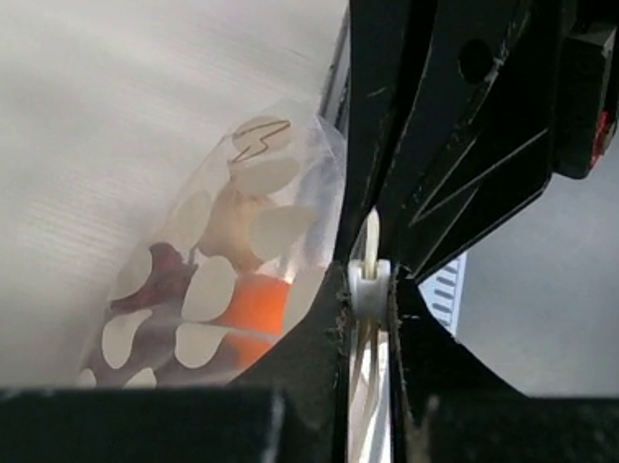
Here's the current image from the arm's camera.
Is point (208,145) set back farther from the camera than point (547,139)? yep
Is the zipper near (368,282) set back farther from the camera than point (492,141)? nope
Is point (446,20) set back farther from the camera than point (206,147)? nope
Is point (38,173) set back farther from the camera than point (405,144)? yep
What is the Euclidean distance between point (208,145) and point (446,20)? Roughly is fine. roughly 13 in
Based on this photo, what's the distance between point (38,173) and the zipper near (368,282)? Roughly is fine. roughly 12 in
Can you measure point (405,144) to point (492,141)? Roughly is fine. roughly 1 in
